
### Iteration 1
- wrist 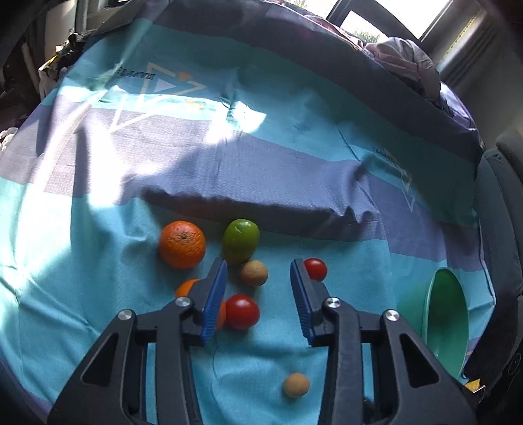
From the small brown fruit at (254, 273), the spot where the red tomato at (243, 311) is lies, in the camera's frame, 0.9 cm left, 2.7 cm down and 2.4 cm back.

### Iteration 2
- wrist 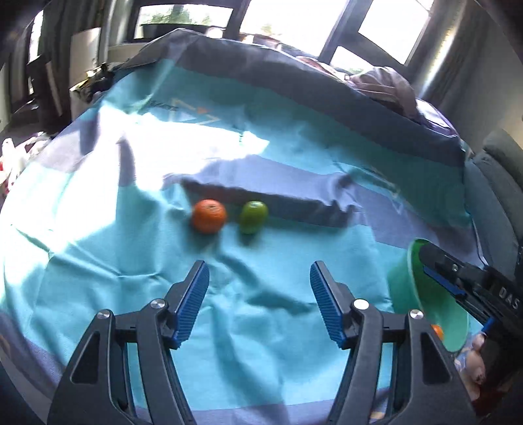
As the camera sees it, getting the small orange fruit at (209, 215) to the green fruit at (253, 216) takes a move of 4.8 cm right, 0.1 cm down and 2.6 cm forward.
